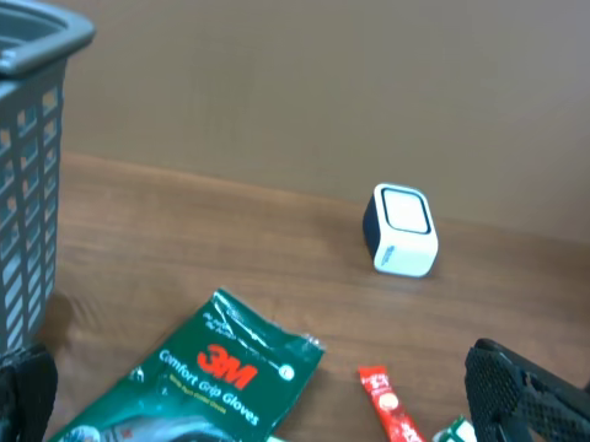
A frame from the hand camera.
How far is the point at x=497, y=50 from the point at x=416, y=152 in mm? 188 mm.
Straight-line distance, the point at x=138, y=287 to the point at x=385, y=340 in mm? 298 mm.
what is distance of the point at x=416, y=152 to the camera
(Unit: mm) 706 mm.
Is the point at x=138, y=287 out past 200 mm from the camera? Yes.
Report the depth value at the point at x=366, y=273. (Unit: mm) 585 mm.
Depth reading at the point at x=26, y=259 in mm? 277 mm.
